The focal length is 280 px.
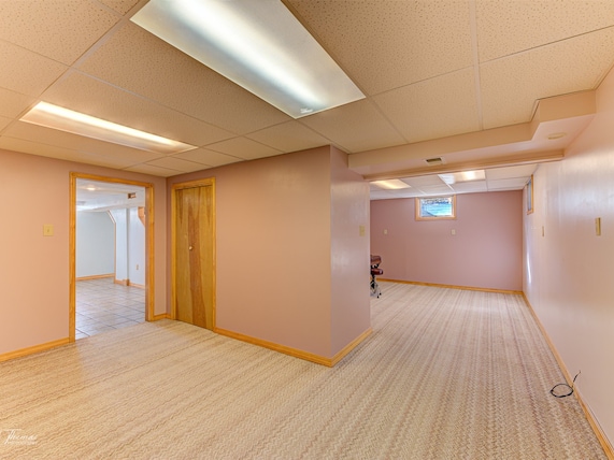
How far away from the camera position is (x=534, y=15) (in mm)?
1136

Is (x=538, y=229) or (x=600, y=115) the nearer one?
(x=600, y=115)

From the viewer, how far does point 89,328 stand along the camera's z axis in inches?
154

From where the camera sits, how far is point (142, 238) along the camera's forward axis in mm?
6850

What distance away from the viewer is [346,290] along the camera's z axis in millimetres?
3091

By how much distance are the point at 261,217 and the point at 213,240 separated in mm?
905

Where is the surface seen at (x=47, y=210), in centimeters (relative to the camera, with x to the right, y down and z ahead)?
(-300, -23, 320)

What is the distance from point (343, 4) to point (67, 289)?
409 centimetres

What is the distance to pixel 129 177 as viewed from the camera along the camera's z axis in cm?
391

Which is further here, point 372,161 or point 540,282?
point 540,282

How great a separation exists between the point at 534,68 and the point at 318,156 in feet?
5.82

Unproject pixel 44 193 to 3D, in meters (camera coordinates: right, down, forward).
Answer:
(-3.01, -0.41, 3.17)

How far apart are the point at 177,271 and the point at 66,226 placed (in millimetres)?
1480

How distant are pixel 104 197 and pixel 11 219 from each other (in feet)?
11.1

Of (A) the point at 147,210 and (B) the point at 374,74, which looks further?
(A) the point at 147,210

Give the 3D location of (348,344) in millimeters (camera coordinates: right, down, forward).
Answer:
(470, 1287, 3100)

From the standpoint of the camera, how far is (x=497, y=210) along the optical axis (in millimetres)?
6048

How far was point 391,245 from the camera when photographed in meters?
7.41

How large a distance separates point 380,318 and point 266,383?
7.73ft

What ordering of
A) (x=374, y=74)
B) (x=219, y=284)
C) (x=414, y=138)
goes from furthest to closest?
(x=219, y=284), (x=414, y=138), (x=374, y=74)

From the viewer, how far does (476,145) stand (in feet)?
8.02

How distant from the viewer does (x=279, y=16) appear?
1.15 m

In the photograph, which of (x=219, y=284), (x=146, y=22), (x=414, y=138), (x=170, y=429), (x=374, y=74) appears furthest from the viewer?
(x=219, y=284)
